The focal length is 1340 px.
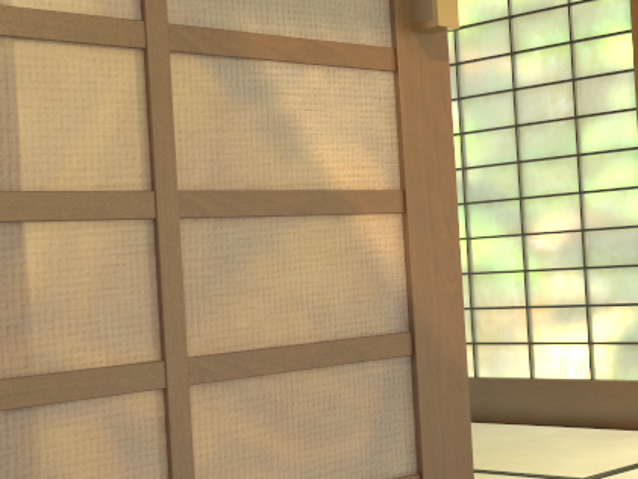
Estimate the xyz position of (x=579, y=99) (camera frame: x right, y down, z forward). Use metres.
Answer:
(1.04, -0.56, 5.30)

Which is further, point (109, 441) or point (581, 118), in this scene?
point (581, 118)

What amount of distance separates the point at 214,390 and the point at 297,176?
276mm

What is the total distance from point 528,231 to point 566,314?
0.38 metres

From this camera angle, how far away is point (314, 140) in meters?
1.61

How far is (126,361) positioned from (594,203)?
407 centimetres

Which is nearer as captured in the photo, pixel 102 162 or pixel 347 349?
pixel 102 162

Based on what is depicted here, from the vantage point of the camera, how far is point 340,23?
1651 mm

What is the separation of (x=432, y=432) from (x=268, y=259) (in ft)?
1.12

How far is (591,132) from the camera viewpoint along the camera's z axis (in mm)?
5257

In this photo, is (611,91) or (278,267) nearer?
(278,267)

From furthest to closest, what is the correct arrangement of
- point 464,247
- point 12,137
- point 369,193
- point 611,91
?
point 464,247, point 611,91, point 369,193, point 12,137

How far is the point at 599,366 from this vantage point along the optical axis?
17.3ft

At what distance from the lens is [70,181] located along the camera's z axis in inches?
54.0

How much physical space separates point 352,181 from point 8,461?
56 centimetres

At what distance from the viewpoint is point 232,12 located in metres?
1.53

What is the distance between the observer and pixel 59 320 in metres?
1.35

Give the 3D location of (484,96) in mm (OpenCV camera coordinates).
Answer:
(698, -604, 5648)

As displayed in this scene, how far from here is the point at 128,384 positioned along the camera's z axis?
1400mm

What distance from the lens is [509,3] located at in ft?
18.1

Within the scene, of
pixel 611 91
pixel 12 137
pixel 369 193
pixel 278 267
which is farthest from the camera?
pixel 611 91

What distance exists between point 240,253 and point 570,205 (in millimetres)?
3979

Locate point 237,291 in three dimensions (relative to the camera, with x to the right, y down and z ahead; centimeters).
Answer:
(-9, 6, 152)
